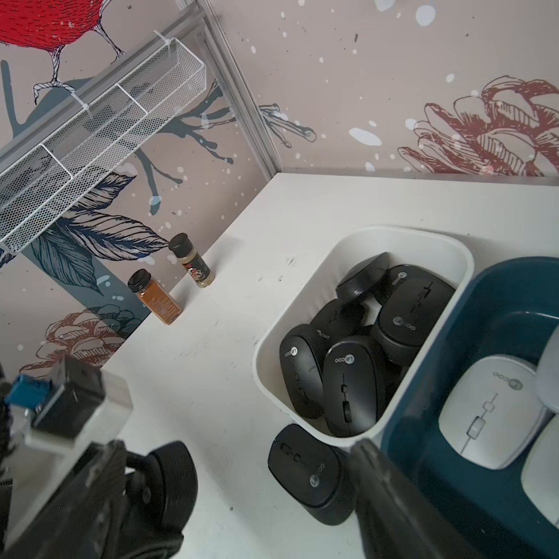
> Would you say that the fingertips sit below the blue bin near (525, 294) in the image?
yes
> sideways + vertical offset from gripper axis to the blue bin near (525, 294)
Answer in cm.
right: 27.3 centimetres / down: 6.0 centimetres
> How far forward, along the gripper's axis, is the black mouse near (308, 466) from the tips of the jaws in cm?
~13.2 centimetres
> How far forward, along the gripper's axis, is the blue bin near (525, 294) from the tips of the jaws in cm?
~20.1 centimetres
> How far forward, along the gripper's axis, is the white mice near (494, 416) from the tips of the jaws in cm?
~12.0 centimetres
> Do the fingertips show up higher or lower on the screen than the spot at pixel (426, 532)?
higher
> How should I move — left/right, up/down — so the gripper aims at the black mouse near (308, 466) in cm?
right: 6.5 centimetres / down: 20.0 centimetres
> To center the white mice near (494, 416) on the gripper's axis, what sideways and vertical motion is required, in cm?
right: 20.8 centimetres / down: 12.2 centimetres
